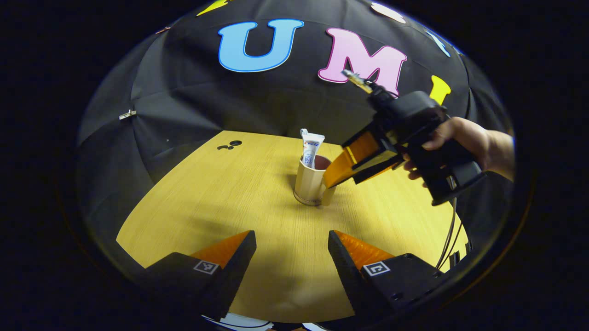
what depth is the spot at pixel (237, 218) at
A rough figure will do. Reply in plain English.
The estimated depth of the spot at pixel (237, 218) from the camera is 29 centimeters.
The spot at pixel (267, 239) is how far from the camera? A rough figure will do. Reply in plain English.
The spot at pixel (267, 239) lies at roughly 26 centimeters from the camera.
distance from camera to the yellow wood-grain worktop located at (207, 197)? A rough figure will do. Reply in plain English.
The depth of the yellow wood-grain worktop located at (207, 197) is 32 centimeters.
